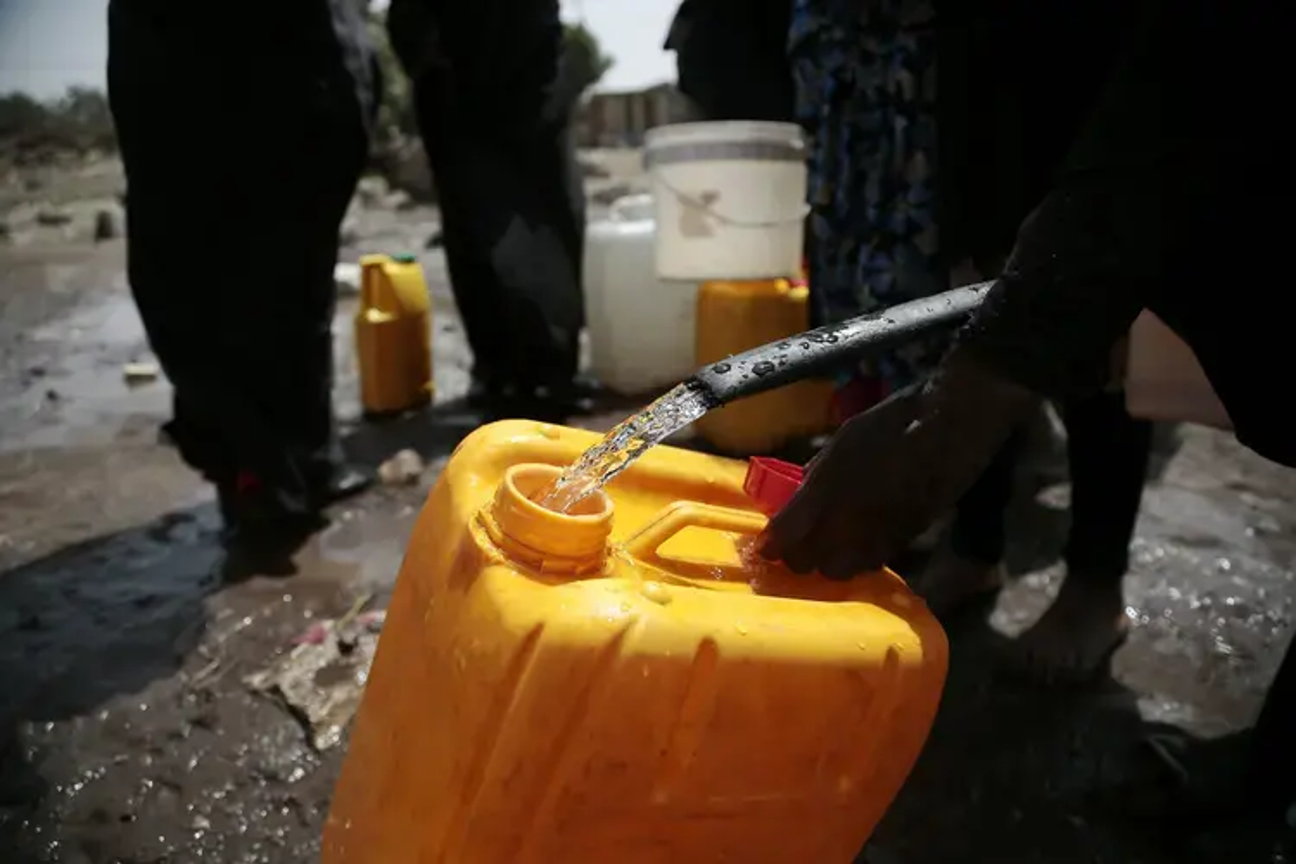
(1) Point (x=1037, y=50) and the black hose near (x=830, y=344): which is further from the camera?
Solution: Point (x=1037, y=50).
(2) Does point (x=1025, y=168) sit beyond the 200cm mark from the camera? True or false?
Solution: false
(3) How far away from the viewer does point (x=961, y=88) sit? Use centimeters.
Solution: 121.2cm from the camera.
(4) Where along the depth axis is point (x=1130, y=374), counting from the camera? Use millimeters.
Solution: Close to 1246mm.
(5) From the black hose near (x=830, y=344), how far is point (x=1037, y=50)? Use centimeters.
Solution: Close to 45.5cm.
